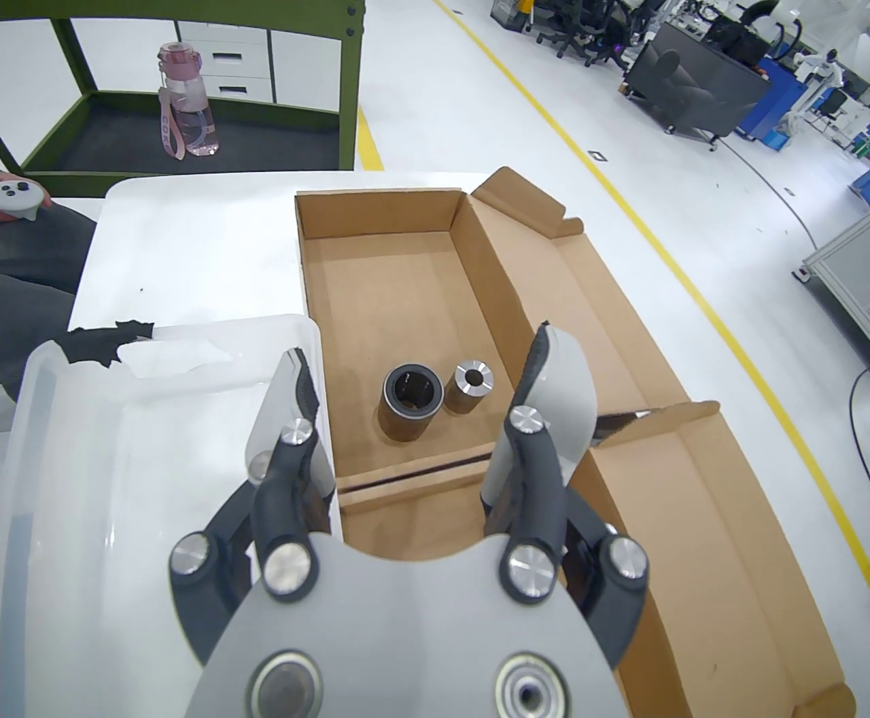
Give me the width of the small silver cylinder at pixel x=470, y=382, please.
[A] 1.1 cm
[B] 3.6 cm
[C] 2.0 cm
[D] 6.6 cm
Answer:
B
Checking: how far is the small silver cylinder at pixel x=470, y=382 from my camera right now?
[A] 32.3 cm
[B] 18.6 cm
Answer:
A
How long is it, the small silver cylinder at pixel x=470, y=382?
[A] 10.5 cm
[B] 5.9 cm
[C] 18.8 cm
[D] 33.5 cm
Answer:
B
